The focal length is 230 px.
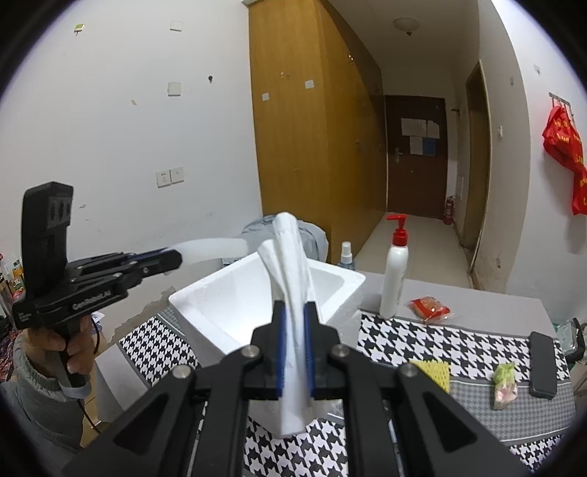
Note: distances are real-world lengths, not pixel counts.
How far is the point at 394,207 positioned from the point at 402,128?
1398 mm

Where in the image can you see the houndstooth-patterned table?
(422,341)

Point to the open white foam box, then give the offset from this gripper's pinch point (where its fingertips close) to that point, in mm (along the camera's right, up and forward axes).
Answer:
[235,305], offset (-86, -43, 181)

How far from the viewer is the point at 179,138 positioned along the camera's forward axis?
3.419 feet

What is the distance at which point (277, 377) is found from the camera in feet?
0.230

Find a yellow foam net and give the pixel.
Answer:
(433, 372)

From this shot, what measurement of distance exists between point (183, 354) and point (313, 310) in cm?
36.2

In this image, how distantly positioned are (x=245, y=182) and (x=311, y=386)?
164.5 cm

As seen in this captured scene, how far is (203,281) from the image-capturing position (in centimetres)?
27.3

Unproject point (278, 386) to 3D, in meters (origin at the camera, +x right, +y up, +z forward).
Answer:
(-0.005, -0.047, 0.067)

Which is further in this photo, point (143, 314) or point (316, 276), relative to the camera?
point (143, 314)

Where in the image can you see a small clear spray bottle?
[346,253]

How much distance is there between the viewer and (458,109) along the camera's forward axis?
211.2cm

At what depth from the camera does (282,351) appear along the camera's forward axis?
0.081 metres

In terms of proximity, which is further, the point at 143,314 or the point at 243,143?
the point at 243,143

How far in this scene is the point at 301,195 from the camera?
61.88 inches

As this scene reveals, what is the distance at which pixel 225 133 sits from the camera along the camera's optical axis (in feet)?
4.323

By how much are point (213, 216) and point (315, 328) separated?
1.419m

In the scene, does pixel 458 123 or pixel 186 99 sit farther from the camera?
pixel 458 123

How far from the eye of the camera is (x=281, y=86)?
127.8 cm

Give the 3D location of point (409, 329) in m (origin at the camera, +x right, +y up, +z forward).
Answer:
(0.218, -0.150, 0.365)
